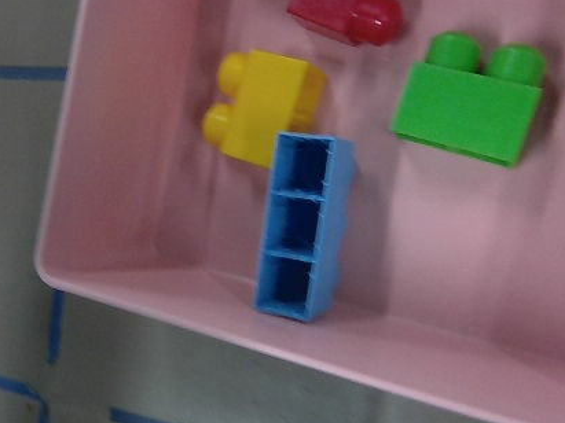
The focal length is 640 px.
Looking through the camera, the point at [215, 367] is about 413 mm away.
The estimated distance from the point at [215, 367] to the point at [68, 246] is 128 mm.
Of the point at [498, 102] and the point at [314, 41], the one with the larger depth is the point at [314, 41].
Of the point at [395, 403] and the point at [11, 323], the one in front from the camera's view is the point at [395, 403].
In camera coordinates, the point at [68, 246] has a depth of 350 mm.
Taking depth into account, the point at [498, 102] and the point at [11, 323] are 374 mm apart.
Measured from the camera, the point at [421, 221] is 367 mm away.
